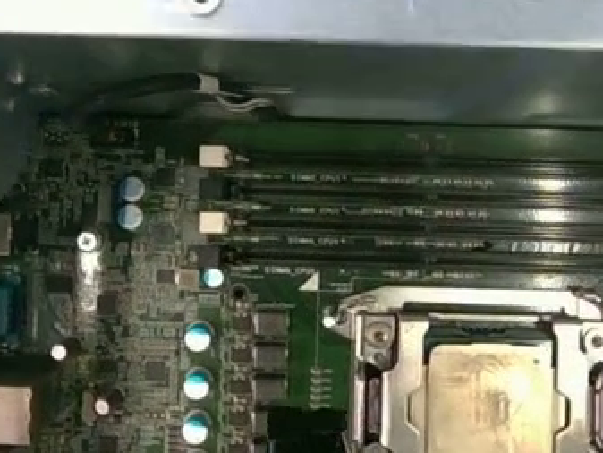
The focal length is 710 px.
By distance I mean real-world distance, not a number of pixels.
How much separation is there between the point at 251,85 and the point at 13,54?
0.224 ft

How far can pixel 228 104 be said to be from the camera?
208 mm

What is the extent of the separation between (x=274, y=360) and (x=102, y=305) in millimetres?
58

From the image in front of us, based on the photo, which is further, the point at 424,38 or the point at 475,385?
the point at 475,385

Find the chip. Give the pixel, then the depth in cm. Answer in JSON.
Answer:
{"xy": [491, 416], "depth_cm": 23.0}

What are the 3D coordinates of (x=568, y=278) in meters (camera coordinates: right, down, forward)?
(0.086, 0.016, 0.237)

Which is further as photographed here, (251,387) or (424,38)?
(251,387)

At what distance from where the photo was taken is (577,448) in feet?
0.765

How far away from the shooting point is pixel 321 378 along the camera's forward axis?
0.235 m

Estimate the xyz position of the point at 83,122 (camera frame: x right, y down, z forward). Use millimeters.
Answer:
(-72, -34, 228)

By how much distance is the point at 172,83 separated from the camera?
175 mm

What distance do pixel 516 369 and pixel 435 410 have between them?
2.8cm

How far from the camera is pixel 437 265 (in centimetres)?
23.5

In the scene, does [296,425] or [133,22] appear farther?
[296,425]

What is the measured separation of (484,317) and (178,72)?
0.125m

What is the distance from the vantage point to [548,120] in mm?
224

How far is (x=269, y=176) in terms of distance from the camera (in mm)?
229

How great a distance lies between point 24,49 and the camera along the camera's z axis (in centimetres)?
14.3
